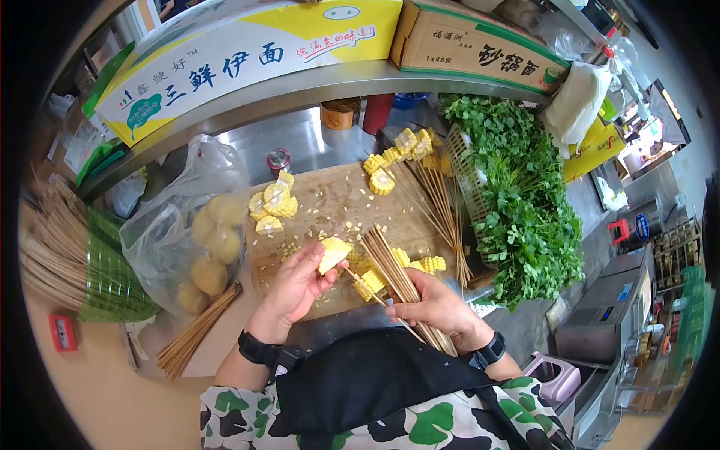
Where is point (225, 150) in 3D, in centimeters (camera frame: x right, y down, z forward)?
(-24.7, -13.9, 32.4)

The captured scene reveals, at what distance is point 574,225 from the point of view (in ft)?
1.502

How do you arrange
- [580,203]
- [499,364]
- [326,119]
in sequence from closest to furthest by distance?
[499,364] → [326,119] → [580,203]

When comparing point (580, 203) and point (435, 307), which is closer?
point (435, 307)

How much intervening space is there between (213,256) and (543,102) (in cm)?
97.1

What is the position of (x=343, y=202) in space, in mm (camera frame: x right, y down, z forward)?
(-61, -65, 531)

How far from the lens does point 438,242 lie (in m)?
0.541

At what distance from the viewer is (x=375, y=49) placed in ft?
1.005

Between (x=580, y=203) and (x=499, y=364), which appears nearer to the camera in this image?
(x=499, y=364)

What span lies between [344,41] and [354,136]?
384 millimetres

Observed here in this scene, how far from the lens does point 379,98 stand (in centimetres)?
50.7

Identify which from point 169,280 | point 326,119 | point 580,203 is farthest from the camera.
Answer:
point 580,203

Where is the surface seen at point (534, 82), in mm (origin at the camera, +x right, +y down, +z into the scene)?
(424, -382, 385)

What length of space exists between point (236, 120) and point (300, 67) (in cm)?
14.3

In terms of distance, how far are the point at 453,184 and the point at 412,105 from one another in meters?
0.345

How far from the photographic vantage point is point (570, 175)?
1.906 ft

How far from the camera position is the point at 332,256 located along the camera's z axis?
0.307 metres

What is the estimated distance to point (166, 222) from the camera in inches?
13.21

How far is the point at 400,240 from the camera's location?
52.7cm

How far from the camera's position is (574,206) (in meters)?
0.809

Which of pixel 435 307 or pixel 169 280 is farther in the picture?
pixel 169 280

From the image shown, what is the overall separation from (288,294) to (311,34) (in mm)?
371

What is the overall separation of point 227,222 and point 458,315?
0.443 m
